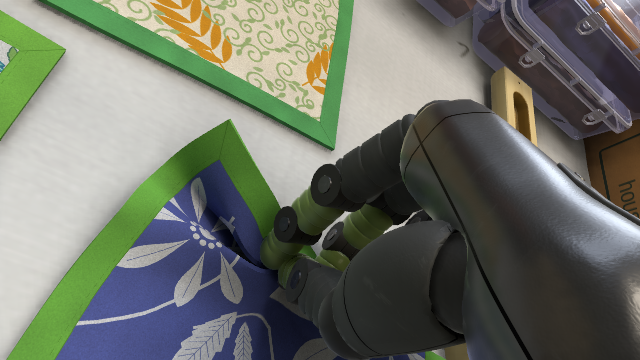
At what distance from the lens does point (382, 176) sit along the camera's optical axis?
0.15m

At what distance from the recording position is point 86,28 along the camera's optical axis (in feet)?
0.64

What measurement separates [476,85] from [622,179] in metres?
0.17

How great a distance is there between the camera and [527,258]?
0.260 ft

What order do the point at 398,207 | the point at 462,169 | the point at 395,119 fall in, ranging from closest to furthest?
the point at 462,169
the point at 398,207
the point at 395,119

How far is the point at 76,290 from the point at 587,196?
5.94 inches

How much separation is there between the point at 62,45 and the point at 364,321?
162 millimetres

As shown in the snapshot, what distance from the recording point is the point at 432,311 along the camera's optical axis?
0.319ft

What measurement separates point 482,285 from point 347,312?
4.3 centimetres

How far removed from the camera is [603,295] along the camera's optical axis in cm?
6.9

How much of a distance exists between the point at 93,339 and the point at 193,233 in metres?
0.05

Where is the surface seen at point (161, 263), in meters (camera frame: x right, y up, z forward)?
(-0.059, -0.031, 0.171)

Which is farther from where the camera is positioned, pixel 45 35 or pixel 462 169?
pixel 45 35

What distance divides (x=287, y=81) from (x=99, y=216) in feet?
0.40

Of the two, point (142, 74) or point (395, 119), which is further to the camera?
point (395, 119)

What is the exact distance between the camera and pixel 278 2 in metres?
0.27

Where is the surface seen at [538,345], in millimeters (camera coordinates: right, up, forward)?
(34, -26, 71)

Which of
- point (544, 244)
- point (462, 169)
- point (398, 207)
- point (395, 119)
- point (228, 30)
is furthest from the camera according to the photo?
point (395, 119)

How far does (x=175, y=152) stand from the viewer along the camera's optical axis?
7.76 inches

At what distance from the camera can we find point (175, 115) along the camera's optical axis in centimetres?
20.4

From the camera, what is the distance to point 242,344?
181 millimetres

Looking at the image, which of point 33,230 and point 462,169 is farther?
point 33,230

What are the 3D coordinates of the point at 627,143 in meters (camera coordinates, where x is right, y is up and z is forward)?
(0.286, 0.034, 0.429)
